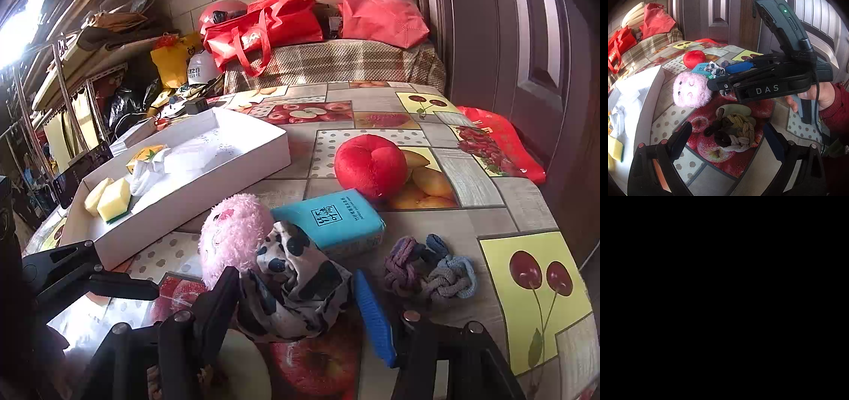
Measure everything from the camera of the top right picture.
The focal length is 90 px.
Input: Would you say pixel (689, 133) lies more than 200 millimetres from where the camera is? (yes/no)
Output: No
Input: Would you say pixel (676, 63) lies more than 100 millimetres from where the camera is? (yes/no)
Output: Yes
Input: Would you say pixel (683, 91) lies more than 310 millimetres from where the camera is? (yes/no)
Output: No
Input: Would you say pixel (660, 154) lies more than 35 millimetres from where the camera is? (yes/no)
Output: Yes
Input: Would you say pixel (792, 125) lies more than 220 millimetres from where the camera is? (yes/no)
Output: No
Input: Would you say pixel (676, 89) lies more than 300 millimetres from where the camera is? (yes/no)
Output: No
